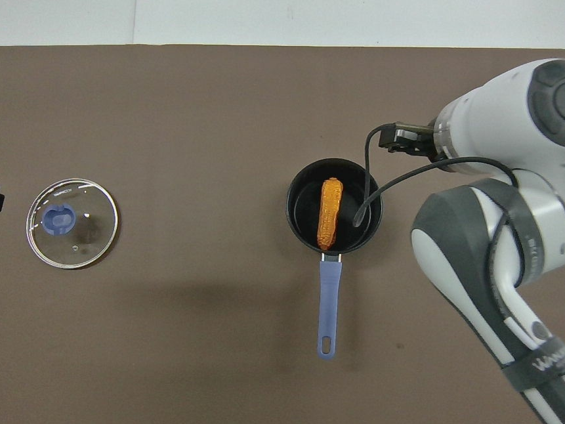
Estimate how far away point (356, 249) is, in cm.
87.1
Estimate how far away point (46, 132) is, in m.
0.90
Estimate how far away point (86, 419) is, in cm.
81.5
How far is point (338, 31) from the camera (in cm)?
94.1
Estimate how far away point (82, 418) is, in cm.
81.6
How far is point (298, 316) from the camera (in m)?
0.85
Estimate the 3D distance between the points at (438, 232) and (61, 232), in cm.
73.6
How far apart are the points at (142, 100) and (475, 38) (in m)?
0.70
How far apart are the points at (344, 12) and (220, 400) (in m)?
0.81
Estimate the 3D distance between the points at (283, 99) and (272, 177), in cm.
16.6
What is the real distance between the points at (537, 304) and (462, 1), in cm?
64.6
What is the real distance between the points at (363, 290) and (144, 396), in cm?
45.0
